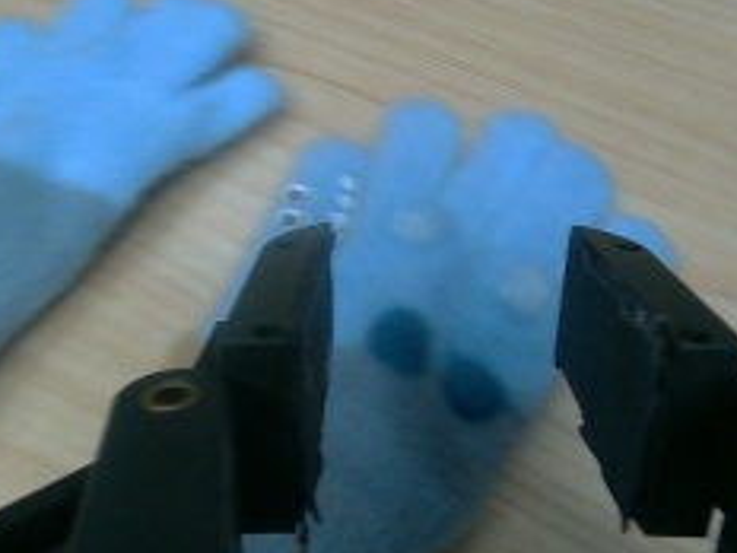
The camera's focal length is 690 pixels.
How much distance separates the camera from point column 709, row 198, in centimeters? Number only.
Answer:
17.2
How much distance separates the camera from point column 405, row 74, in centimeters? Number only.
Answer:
19.0
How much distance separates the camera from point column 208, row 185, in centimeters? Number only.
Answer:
17.5
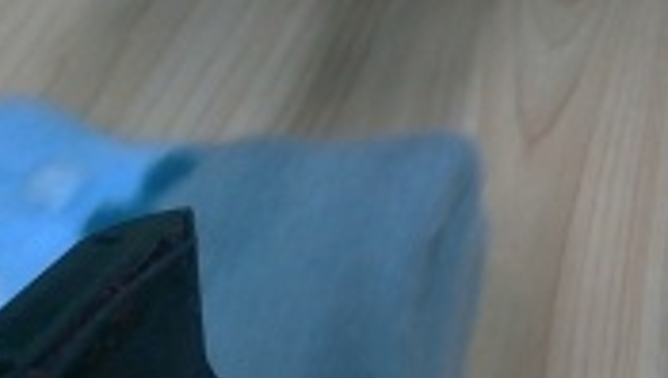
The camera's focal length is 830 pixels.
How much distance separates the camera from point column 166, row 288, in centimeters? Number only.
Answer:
9.0
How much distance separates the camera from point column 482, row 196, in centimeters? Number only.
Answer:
17.2
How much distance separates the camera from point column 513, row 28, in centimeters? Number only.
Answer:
20.2
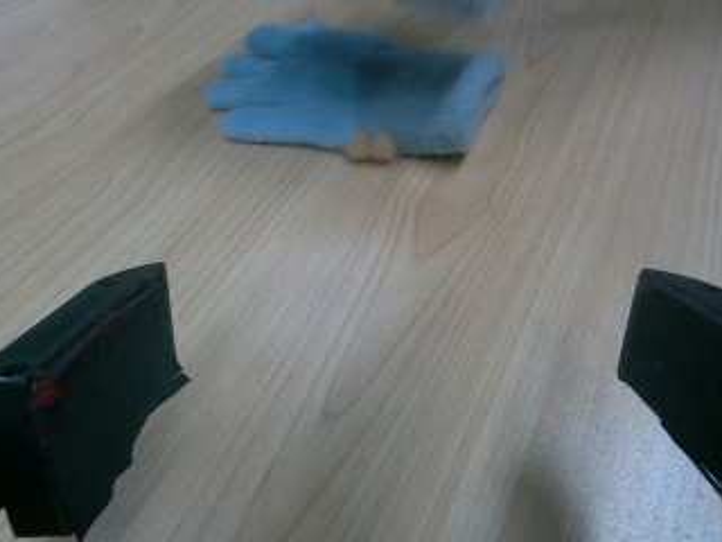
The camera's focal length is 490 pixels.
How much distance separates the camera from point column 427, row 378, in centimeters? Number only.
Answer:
13.1
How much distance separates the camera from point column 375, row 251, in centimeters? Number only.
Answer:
16.0
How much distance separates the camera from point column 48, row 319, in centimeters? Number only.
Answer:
7.0
